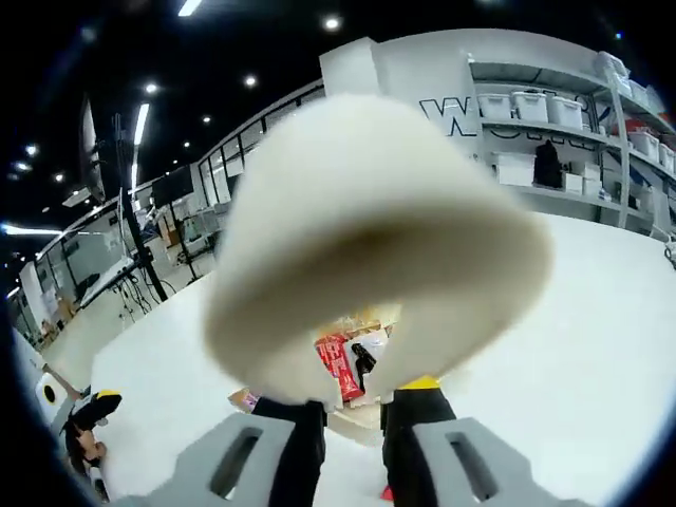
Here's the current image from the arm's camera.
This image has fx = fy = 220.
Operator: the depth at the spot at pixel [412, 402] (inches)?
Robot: 2.6 in
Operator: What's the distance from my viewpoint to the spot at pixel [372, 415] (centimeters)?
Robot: 17.3 cm
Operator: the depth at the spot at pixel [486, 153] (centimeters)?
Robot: 166.8 cm
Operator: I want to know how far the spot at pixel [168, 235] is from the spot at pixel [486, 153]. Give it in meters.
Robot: 5.886 m
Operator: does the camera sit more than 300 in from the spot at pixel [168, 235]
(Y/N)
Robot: N
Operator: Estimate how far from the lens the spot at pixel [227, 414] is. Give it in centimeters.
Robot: 18.2 cm
